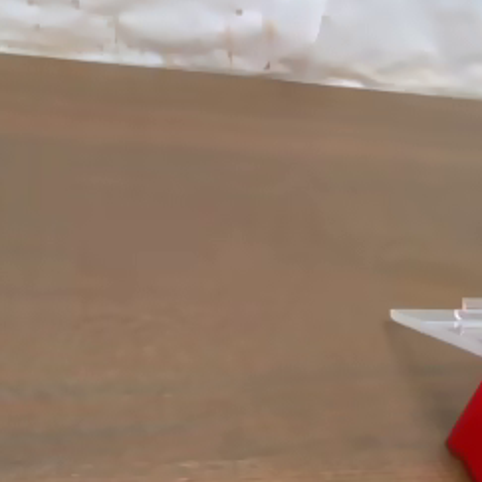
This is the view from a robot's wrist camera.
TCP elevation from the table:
17 cm
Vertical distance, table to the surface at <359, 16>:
7 cm
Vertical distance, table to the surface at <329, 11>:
7 cm
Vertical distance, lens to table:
25 cm
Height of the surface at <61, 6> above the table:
5 cm
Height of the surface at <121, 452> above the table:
0 cm
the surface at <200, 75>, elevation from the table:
0 cm
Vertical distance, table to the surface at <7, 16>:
3 cm
